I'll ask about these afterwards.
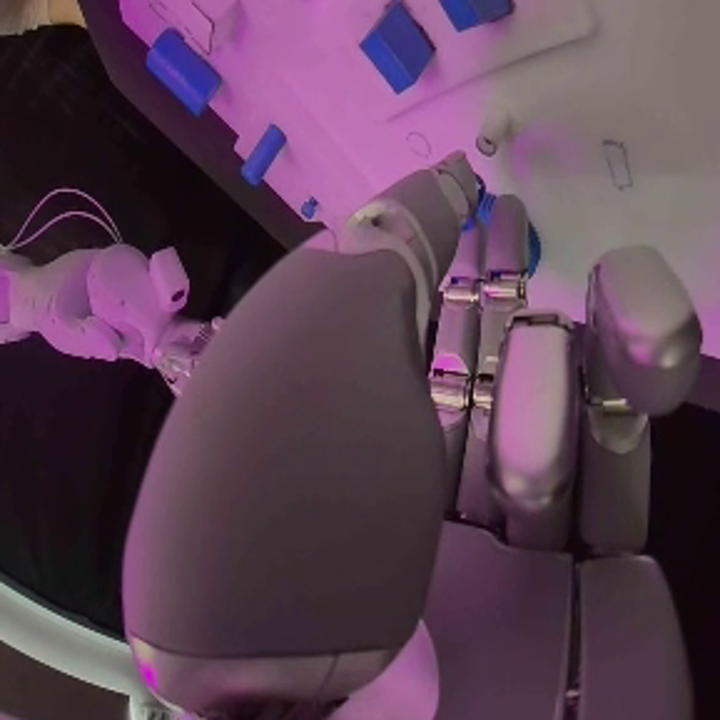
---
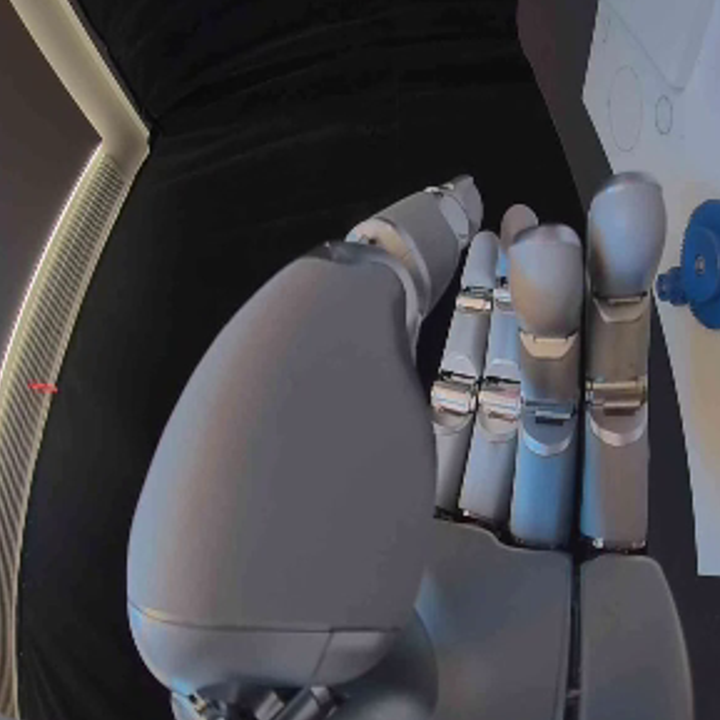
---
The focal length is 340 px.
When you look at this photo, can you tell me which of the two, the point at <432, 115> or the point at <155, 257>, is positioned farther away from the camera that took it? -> The point at <155, 257>.
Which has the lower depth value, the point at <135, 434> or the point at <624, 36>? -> The point at <624, 36>.
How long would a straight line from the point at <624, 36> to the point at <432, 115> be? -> 77.5cm.
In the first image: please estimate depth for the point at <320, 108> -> 19.0cm.
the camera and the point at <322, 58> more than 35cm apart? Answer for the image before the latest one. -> No.
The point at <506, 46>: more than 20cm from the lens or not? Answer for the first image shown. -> No.
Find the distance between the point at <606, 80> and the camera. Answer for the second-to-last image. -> 7.4cm.
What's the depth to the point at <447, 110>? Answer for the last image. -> 84.7cm.
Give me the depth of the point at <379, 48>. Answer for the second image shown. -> 96.0cm.
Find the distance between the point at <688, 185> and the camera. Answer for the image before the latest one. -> 7.8cm.
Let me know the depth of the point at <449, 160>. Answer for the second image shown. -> 79.7cm.
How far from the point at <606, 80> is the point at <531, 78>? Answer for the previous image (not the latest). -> 2.7cm.
